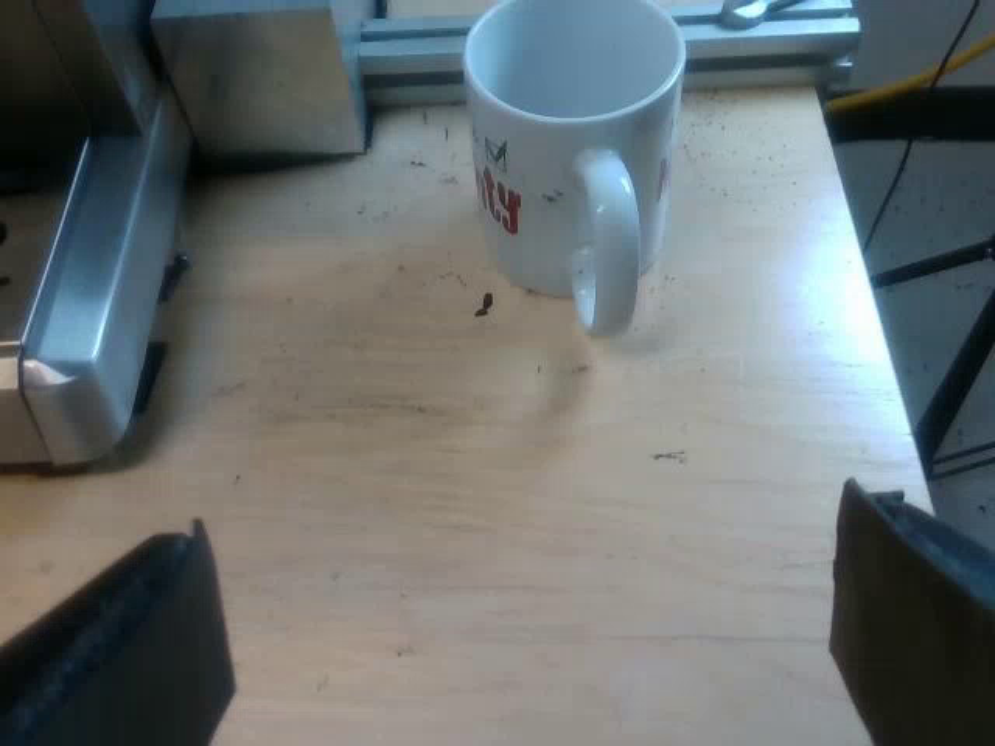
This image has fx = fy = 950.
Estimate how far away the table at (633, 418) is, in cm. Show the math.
Actual size ≈ 29.9 cm
Endpoints: (148, 418), (904, 418)
Size in the image = 904 − 148 = 756 px
Depth = focal length × actual size / size in the image = 950 × 29.9 / 756 = 37.6 cm
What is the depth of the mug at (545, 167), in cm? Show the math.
Actual size ≈ 7.8 cm
Endpoints: (474, 167), (670, 167)
Size in the image = 670 − 474 = 196 px
Depth = focal length × actual size / size in the image = 950 × 7.8 / 196 = 37.8 cm
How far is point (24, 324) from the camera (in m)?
0.346
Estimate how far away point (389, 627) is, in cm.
33.1
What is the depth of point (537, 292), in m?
0.417
